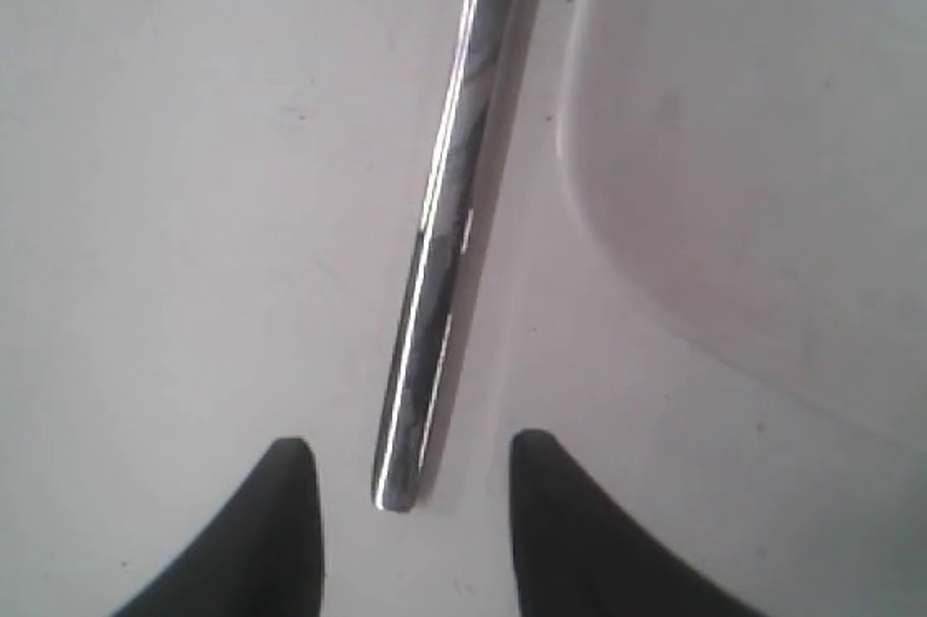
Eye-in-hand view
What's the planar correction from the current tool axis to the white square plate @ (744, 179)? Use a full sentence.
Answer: To point right at the white square plate, I need to shift 2.3 inches to the right and 1.9 inches up.
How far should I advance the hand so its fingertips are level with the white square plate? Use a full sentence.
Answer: To be level with the white square plate, the gripper must still advance 1.6 inches.
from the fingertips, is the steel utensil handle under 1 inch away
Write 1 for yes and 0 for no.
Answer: 0
